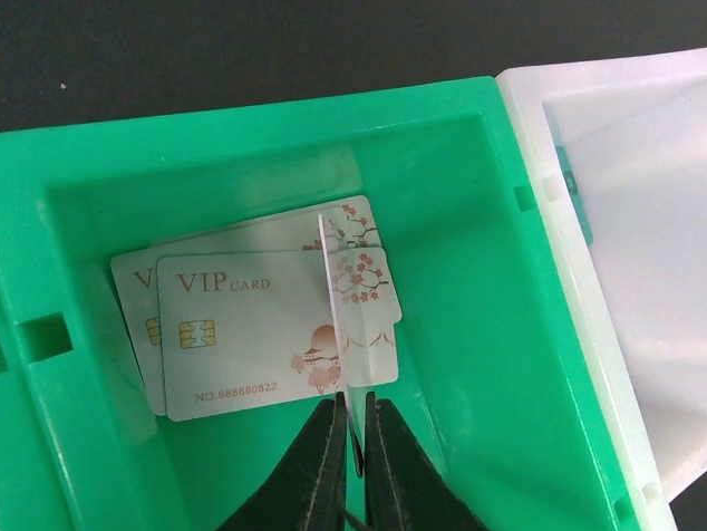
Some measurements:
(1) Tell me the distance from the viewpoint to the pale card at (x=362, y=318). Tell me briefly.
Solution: Approximately 170 mm.
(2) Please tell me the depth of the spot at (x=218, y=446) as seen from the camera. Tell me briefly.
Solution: It's about 148 mm away.
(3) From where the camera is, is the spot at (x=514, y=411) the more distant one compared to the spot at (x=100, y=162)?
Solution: Yes.
